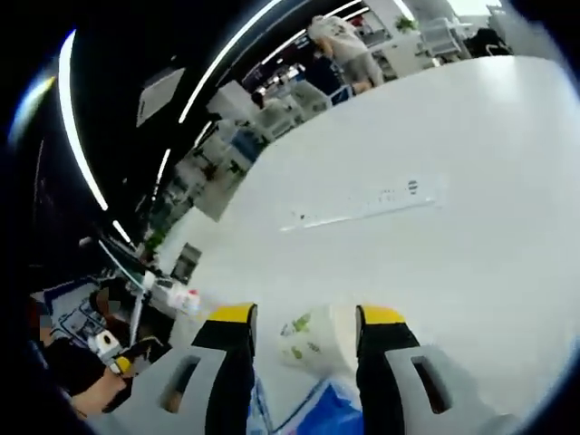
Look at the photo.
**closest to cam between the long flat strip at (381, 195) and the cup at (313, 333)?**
the cup

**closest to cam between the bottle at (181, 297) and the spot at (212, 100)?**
the bottle at (181, 297)

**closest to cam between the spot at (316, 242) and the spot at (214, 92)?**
the spot at (316, 242)

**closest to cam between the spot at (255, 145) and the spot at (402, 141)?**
the spot at (402, 141)

